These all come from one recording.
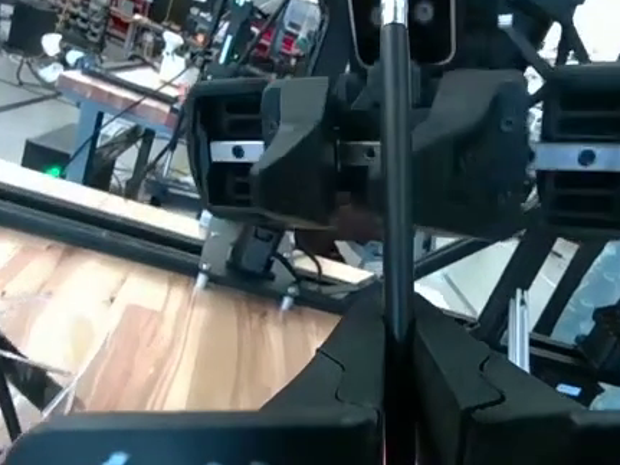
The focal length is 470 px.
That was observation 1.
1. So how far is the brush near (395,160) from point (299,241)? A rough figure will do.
~615 mm
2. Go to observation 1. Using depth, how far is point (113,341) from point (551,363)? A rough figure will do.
~619 mm
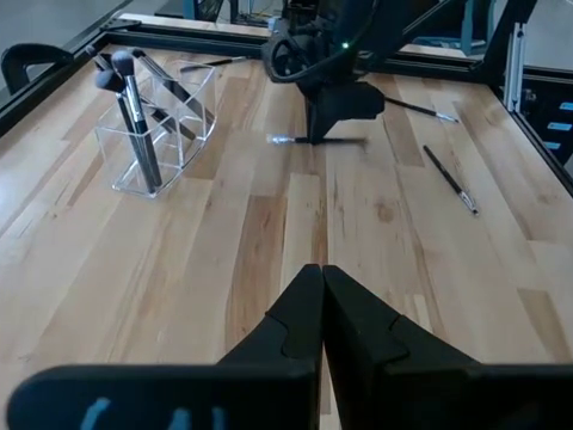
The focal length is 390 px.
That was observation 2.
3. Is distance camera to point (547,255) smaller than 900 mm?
Yep
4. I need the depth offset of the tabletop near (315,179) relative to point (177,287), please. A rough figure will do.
~131 mm
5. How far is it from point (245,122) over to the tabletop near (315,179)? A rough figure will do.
~158 mm
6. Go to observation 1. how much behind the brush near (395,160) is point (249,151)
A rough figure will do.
~125 mm
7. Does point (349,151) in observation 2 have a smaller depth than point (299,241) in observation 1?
Yep
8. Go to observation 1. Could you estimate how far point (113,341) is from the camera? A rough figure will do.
~430 mm
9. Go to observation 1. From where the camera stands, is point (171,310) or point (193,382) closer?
Point (193,382)
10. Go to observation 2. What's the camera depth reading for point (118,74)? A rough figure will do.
~391 mm
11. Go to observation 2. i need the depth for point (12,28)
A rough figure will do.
~2940 mm
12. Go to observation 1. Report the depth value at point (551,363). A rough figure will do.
~692 mm
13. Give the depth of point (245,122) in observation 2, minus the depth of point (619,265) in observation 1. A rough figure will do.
-1511 mm
